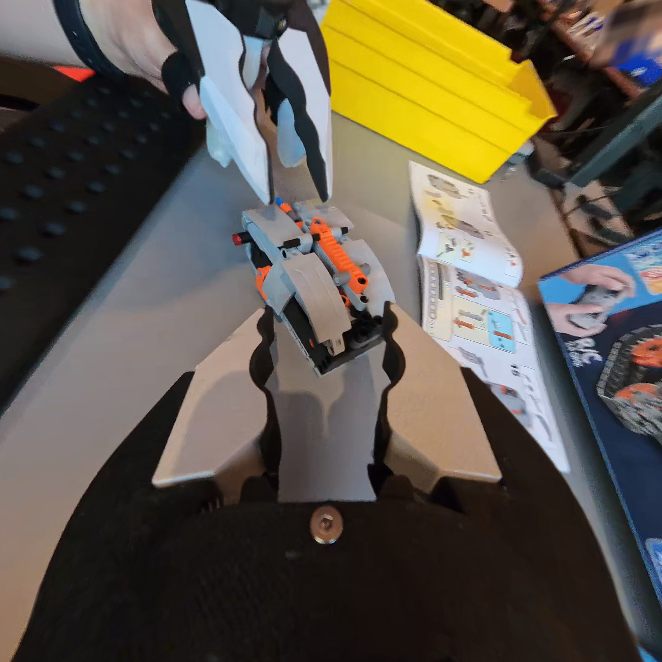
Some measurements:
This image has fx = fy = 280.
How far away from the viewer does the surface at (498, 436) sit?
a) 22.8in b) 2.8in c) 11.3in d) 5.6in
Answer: b)
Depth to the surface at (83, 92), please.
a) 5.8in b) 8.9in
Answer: b)
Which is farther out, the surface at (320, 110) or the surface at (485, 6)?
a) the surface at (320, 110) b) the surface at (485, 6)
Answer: b)
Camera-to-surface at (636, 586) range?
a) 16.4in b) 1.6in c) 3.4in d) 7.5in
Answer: d)
